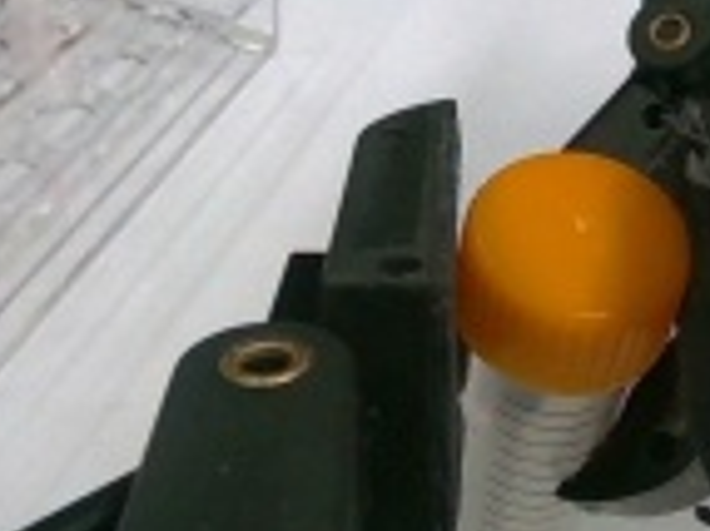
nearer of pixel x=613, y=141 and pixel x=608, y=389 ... pixel x=608, y=389
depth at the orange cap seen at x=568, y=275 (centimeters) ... 8.1
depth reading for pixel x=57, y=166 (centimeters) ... 29.9
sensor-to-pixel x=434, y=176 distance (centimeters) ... 8.9
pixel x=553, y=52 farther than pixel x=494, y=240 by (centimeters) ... 27.3
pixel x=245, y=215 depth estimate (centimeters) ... 30.5
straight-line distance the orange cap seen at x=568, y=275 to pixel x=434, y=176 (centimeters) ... 1.5
